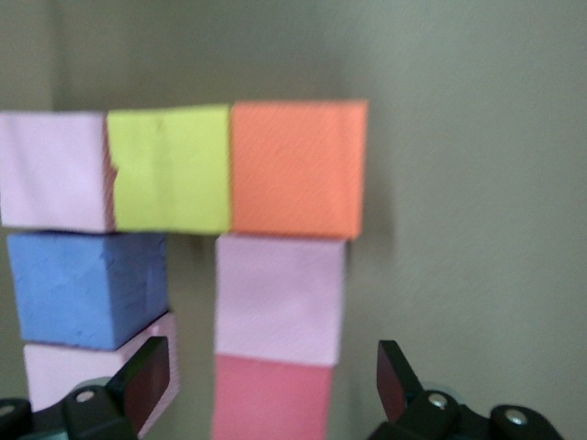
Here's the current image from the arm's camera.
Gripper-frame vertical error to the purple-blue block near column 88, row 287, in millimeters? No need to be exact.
26 mm up

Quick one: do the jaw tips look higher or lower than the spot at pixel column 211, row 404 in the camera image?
higher

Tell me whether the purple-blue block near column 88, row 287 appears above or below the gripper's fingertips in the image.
above

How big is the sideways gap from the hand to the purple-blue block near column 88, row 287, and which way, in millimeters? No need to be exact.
100 mm left

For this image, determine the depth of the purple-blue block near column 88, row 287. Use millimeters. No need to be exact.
about 188 mm

